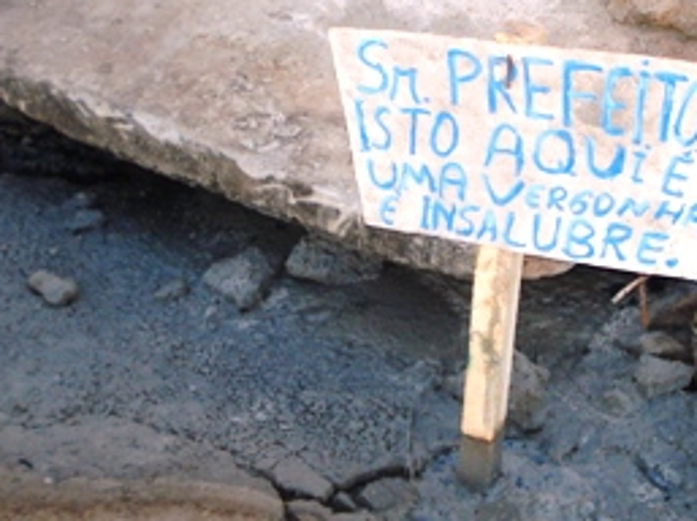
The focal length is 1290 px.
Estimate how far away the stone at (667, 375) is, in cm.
277.7
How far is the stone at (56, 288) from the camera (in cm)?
317.2
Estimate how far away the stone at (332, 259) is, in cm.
317.2
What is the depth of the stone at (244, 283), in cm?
316.6
